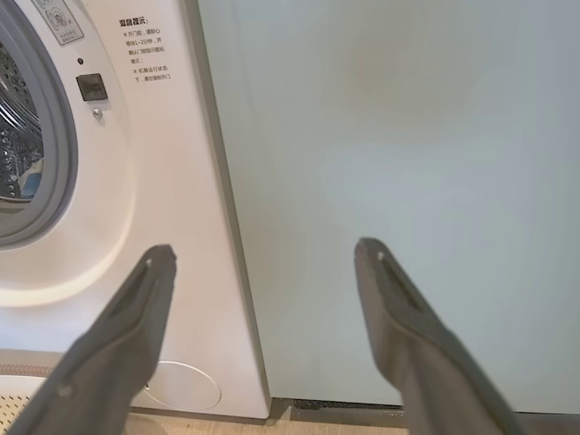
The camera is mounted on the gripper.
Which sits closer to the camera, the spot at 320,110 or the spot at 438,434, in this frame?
spot at 438,434
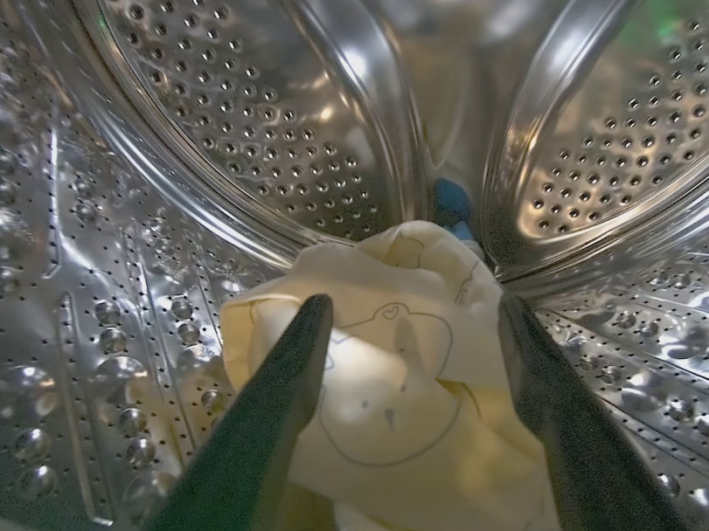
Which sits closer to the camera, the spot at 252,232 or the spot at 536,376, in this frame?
spot at 536,376
